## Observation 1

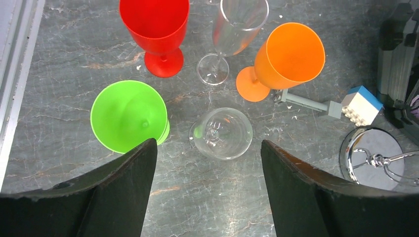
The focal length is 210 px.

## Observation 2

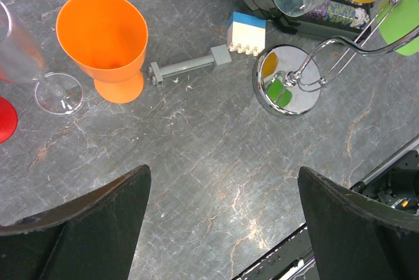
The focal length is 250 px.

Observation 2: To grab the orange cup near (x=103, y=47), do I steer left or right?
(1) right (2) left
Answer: 2
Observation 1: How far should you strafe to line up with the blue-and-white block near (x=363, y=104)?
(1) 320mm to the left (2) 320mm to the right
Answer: 2
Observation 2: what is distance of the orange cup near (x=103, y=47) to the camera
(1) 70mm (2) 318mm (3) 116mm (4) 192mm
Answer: 2
